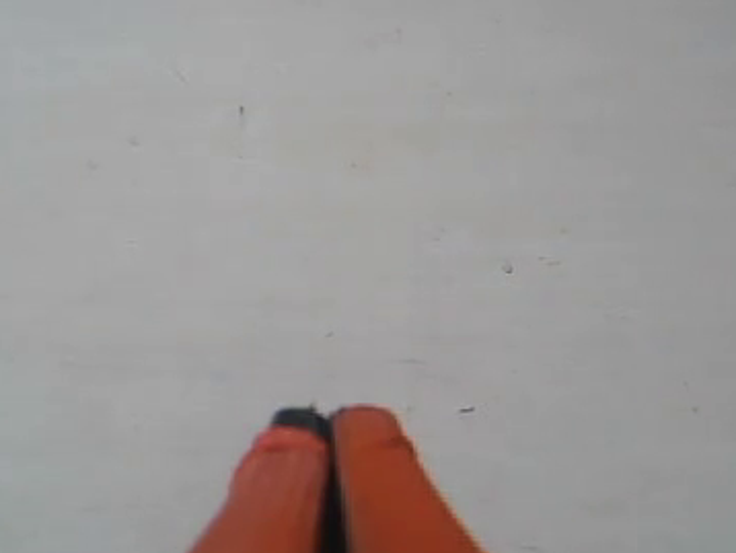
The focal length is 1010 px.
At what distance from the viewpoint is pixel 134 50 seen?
1.906ft

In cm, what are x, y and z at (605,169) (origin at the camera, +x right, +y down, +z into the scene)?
(10.9, -4.9, 46.6)

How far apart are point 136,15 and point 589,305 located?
36.3cm

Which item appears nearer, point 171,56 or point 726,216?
point 726,216

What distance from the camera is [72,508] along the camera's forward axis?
0.331 metres

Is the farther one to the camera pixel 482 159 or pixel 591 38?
pixel 591 38

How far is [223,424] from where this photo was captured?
14.01 inches

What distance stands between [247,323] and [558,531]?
0.468ft

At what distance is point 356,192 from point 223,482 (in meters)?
0.169

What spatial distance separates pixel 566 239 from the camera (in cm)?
42.8

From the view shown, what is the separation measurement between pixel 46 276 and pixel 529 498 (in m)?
0.220

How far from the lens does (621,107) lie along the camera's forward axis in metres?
0.509

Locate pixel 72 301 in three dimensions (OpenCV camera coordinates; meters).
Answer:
(-0.120, 0.010, 0.410)

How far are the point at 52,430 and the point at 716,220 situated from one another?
0.280 metres

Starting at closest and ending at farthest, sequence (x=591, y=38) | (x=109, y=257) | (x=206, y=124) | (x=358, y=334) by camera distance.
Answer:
1. (x=358, y=334)
2. (x=109, y=257)
3. (x=206, y=124)
4. (x=591, y=38)

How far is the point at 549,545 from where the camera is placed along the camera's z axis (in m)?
0.314

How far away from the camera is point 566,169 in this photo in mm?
468

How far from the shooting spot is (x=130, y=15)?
61.9 cm

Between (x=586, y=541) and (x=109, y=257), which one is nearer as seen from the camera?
(x=586, y=541)

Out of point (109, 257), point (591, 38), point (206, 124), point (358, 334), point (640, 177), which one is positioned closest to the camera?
point (358, 334)

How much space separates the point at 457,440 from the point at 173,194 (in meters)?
0.194

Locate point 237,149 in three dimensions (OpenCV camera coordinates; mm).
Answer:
(-64, -63, 493)

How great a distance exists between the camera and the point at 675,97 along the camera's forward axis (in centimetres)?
51.4
